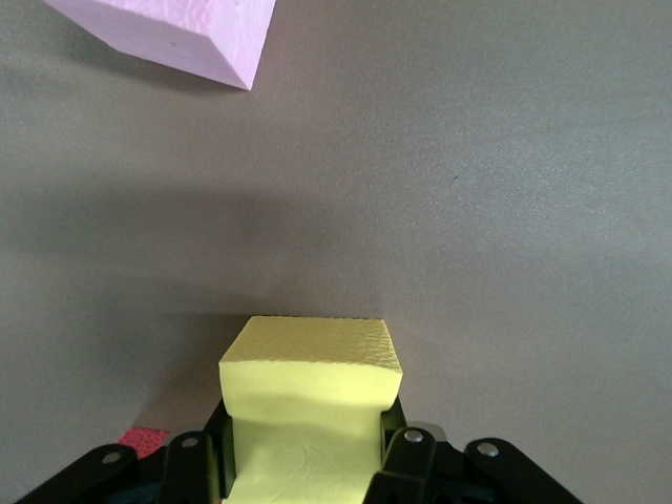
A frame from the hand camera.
the yellow cube at (311, 399) depth (from camera): 4.8 inches.
camera range to the spot at (547, 368): 7.5 inches.
the spot at (538, 387) distance from viewpoint: 7.6 inches.
the spot at (206, 118) depth (from camera): 6.9 inches.
closest to lens, the spot at (479, 471) or the spot at (643, 112): The spot at (479, 471).
the spot at (150, 113) camera distance: 6.9 inches.
depth to the spot at (246, 477): 4.9 inches.
